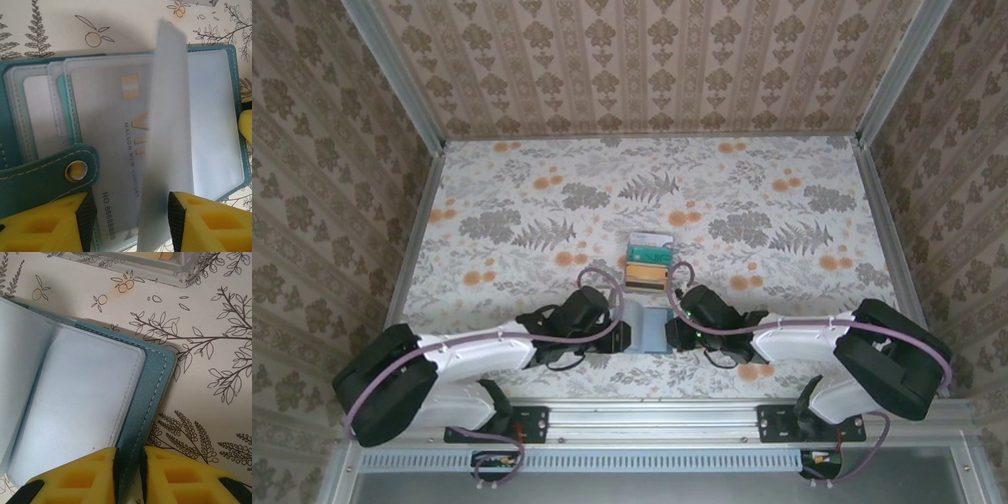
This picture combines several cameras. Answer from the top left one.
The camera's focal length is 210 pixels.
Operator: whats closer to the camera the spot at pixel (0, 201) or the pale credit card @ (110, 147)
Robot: That would be the spot at pixel (0, 201).
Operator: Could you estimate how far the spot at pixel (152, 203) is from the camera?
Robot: About 11.2 cm from the camera.
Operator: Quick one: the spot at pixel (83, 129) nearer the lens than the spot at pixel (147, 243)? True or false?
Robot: true
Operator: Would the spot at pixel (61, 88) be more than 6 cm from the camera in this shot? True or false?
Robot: true
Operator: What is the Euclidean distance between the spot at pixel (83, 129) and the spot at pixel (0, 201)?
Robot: Roughly 4.2 cm in a straight line.
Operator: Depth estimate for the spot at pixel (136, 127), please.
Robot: Roughly 10.7 cm from the viewpoint.
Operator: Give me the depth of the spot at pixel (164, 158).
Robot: Roughly 11.5 cm.
